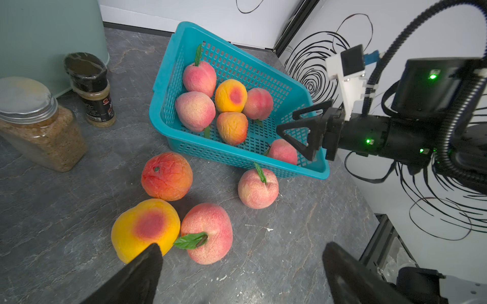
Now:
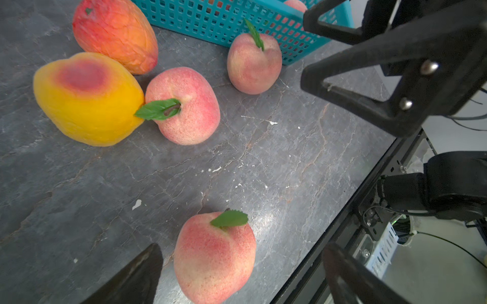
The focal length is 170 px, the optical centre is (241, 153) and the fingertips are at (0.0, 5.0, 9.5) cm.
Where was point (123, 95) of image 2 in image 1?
[170, 233]
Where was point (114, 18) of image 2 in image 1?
[173, 176]
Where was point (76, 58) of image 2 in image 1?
[146, 209]
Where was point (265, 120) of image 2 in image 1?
[264, 227]
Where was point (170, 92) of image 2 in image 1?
[202, 228]
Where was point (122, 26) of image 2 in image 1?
[176, 180]
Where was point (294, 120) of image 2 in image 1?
[286, 226]
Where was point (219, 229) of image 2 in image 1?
out of view
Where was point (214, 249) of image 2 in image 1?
out of view
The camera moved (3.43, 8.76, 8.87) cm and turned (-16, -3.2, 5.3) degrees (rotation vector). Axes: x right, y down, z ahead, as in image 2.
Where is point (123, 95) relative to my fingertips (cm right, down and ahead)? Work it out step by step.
In image 1: (170, 233)
Lens distortion: small, but non-square pixels can throw off triangulation
Depth ≈ 15.3 cm
Right of the camera ≈ -10.6 cm
Down from the camera ≈ -4.9 cm
Offset = (right, down, depth) - fingertips = (-10.6, -4.9, 15.3) - (0.0, 5.0, 9.5) = (-10.6, -9.9, 5.8) cm
Between the fingers? no
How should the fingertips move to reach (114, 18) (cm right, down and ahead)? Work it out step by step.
In image 1: (173, 176)
Lens distortion: small, but non-square pixels can throw off triangulation
Depth ≈ 15.8 cm
Right of the camera ≈ -11.9 cm
Down from the camera ≈ -11.8 cm
Offset = (right, down, depth) - fingertips = (-11.9, -11.8, 15.8) - (0.0, 5.0, 9.5) = (-11.9, -16.8, 6.3) cm
Between the fingers? no
